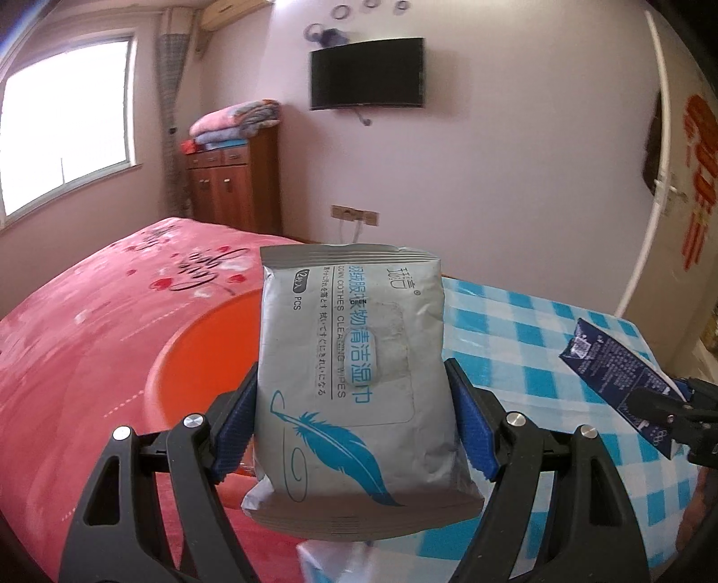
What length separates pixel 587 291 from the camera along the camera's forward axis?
121.4cm

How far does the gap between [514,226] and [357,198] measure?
0.98m

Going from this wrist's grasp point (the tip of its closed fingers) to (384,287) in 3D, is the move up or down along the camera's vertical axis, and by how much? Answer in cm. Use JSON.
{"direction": "up", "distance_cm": 3.7}

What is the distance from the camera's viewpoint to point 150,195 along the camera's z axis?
1.89 m

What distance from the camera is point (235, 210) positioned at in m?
1.88

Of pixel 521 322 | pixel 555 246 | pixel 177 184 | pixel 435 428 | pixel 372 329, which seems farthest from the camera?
pixel 177 184

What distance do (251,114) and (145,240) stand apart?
40.63 inches

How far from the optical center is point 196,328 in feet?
0.76

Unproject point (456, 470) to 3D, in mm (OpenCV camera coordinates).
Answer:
(35, 62, 77)

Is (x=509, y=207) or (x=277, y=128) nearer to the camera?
(x=509, y=207)

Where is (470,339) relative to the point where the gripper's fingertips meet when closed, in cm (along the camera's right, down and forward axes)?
(17.7, 3.6, 26.3)

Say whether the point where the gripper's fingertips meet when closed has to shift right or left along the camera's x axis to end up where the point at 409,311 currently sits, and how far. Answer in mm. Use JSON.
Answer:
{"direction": "right", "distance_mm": 23}

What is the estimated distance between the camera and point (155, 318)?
1.876ft

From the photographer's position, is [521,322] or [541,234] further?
[541,234]

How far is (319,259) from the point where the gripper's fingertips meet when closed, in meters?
0.06

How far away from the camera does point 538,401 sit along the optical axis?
29.0cm

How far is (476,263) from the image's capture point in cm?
153.0

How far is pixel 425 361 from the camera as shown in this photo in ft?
0.33

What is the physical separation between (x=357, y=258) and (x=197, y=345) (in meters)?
0.19

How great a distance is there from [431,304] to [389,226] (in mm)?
1653

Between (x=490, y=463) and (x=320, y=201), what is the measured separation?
1.95m

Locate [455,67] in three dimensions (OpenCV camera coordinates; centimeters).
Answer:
(52.7, -118.4, 101.2)

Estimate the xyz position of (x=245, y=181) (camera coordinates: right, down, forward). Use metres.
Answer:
(-0.761, -0.777, 1.704)

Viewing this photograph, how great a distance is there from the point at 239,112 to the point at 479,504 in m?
1.94

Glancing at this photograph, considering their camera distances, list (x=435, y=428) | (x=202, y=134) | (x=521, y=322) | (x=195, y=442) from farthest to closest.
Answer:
1. (x=202, y=134)
2. (x=521, y=322)
3. (x=435, y=428)
4. (x=195, y=442)

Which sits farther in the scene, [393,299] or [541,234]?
[541,234]

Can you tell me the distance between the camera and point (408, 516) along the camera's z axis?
0.231 ft
